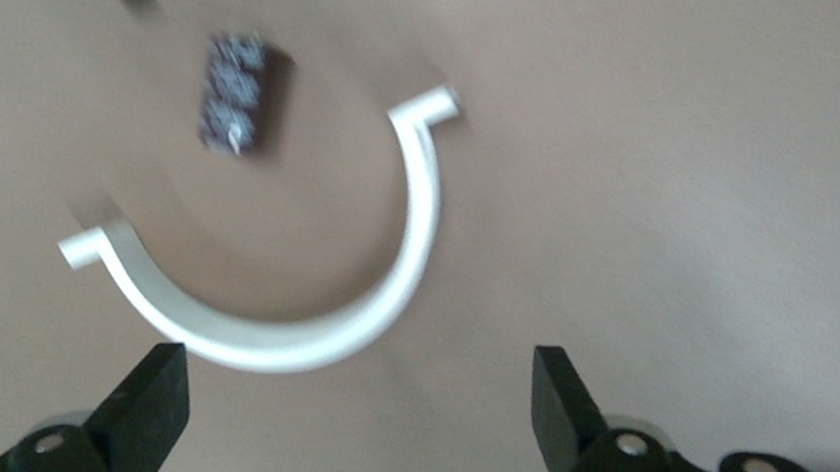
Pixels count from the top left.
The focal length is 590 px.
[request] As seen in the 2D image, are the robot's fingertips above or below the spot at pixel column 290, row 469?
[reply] In the 2D image, the robot's fingertips are above the spot at pixel column 290, row 469.
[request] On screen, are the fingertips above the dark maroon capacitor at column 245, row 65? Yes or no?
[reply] No.
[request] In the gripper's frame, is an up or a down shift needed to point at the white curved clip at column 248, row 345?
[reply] It's down in the gripper's frame.
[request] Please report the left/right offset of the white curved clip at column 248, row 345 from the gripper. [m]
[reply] Best guess: 0.059 metres to the left.
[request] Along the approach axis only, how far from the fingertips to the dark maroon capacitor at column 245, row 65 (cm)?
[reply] Around 8.9 centimetres forward.
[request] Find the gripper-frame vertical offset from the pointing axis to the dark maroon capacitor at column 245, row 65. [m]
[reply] You'd move 0.093 metres up.
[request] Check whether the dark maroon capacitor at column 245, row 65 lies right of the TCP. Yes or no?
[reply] no
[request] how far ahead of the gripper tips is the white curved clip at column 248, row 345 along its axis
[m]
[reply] Looks like 0.107 metres.
